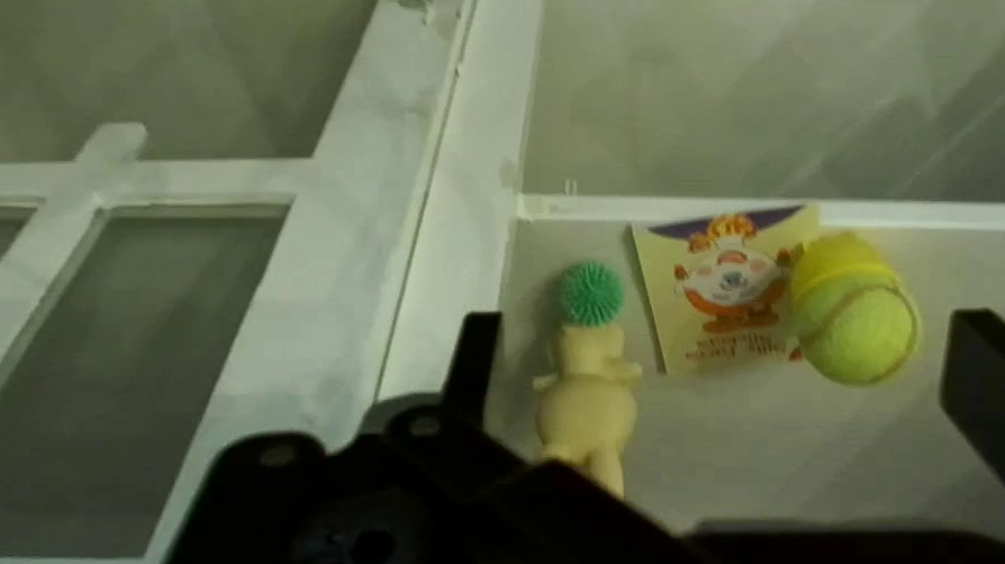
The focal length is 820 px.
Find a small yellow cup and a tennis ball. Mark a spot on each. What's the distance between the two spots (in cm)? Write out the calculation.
Small yellow cup: pixel (841, 261), depth ≈ 44.0 cm
Tennis ball: pixel (859, 331), depth ≈ 41.3 cm
Gap across the image ≈ 3.4 cm
Depth gap = 44.0 - 41.3 = 2.7 cm
Total distance = √(gap across the image² + depth gap²) = √(3.4² + 2.7²) = 4.3 cm
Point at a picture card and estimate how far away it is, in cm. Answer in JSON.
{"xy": [715, 314], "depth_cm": 51.5}
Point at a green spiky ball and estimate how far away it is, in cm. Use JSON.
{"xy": [590, 292], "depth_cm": 47.0}
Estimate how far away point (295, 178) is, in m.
0.419
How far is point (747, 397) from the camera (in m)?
0.585
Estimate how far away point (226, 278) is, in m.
0.399
